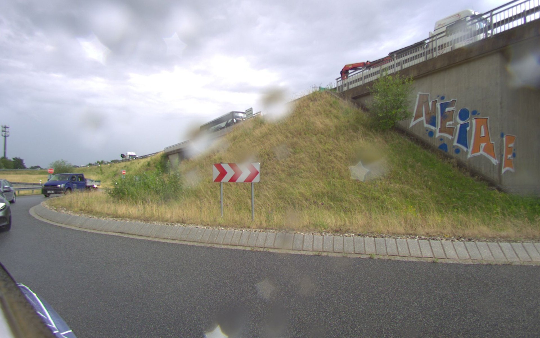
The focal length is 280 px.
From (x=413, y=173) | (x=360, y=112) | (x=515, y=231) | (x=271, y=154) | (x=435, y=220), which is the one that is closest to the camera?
(x=515, y=231)

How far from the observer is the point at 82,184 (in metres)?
25.4

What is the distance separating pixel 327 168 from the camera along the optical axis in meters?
10.6

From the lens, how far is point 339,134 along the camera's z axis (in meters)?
12.7

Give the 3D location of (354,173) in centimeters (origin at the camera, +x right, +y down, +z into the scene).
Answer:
(315, 17, 998)

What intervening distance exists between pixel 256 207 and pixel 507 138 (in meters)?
10.0

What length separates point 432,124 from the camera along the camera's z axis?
42.7 feet

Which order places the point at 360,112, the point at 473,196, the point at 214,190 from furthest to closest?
1. the point at 360,112
2. the point at 214,190
3. the point at 473,196

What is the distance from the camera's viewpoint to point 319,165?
11.0 meters

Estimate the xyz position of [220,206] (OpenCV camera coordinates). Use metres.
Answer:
(-1.62, 1.31, 9.97)

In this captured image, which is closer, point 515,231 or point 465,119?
point 515,231

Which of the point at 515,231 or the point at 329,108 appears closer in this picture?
the point at 515,231

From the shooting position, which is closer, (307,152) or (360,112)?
(307,152)

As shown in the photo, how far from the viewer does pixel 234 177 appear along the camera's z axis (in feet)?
24.9

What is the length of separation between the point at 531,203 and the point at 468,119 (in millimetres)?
4325

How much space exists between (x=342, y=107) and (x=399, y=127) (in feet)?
9.84

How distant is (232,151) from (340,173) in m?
8.36

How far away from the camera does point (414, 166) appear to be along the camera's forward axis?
10.3m

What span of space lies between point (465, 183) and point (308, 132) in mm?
6518

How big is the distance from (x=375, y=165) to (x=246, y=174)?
18.6ft

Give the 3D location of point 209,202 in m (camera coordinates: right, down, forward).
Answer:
(-1.82, 1.09, 9.11)

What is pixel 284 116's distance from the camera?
17.3 m

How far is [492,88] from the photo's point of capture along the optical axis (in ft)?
36.0
